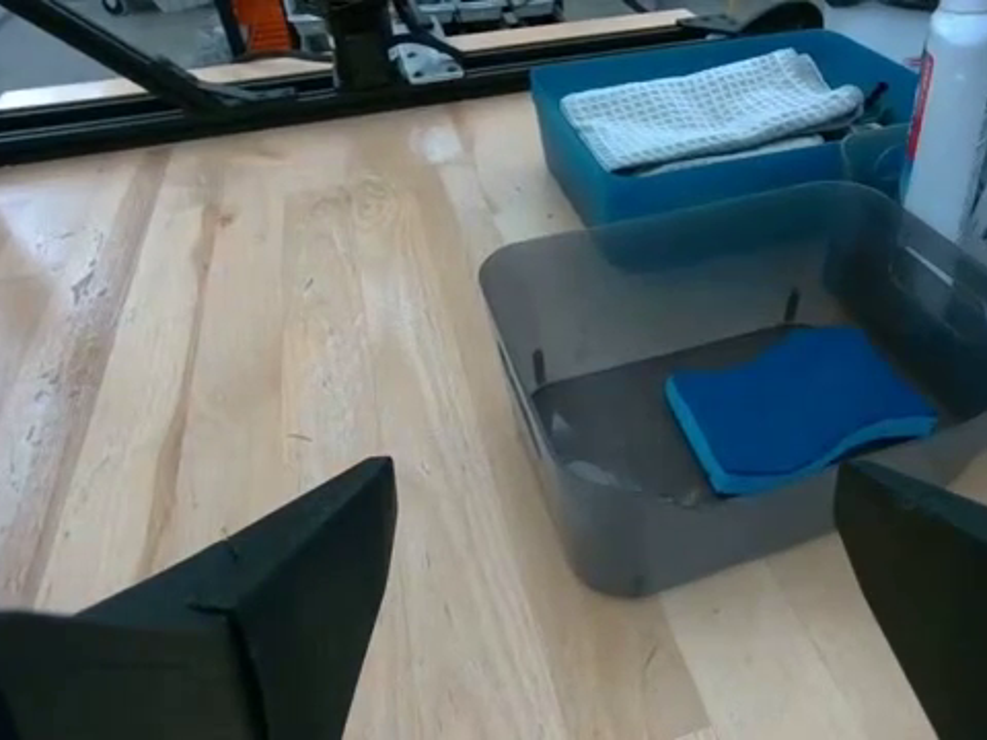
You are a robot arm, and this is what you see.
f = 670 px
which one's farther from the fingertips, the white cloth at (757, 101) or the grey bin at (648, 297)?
white cloth
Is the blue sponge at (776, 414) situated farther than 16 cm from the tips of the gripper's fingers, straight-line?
Yes
